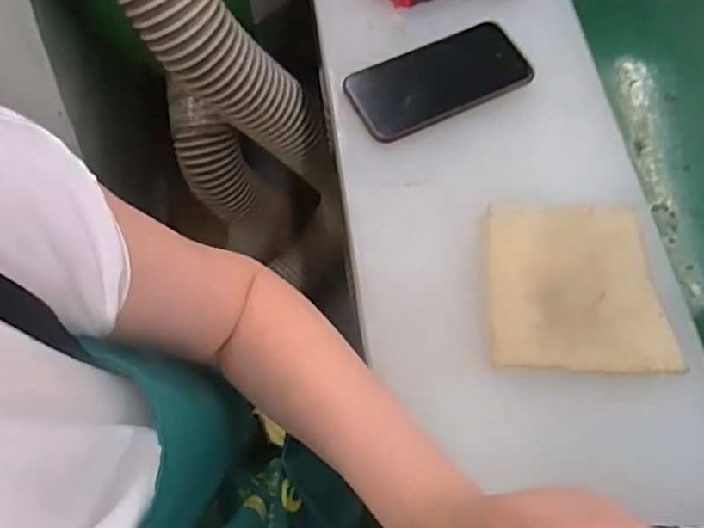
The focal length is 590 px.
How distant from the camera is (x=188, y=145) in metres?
0.980

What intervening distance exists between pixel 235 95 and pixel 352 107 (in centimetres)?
33.6

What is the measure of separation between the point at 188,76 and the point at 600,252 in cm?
54.1

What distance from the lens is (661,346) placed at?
422 millimetres

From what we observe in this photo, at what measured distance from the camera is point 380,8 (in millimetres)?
559

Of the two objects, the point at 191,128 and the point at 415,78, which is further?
the point at 191,128

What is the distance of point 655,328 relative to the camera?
426 mm

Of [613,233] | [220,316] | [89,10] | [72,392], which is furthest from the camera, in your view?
[89,10]

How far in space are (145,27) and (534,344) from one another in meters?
0.578

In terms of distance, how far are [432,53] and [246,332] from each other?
31.2 cm

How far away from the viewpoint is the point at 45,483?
21.2cm

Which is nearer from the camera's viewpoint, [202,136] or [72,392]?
[72,392]

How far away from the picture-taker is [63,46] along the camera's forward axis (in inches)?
36.25

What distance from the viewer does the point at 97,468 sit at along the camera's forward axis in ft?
0.760

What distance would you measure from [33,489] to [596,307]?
1.220 feet

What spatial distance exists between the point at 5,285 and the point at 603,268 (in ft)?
1.291

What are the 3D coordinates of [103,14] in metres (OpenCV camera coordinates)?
(-0.367, -0.368, 0.882)

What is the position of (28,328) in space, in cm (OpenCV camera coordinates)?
(-12.1, 2.4, 21.8)

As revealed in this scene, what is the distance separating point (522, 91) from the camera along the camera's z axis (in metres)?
0.524

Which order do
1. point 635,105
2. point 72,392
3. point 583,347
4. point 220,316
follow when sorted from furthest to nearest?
point 635,105, point 583,347, point 220,316, point 72,392

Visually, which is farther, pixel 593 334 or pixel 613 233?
pixel 613 233

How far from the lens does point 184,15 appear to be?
698 millimetres

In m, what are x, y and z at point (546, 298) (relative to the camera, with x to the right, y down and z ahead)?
(0.144, 0.026, 0.434)
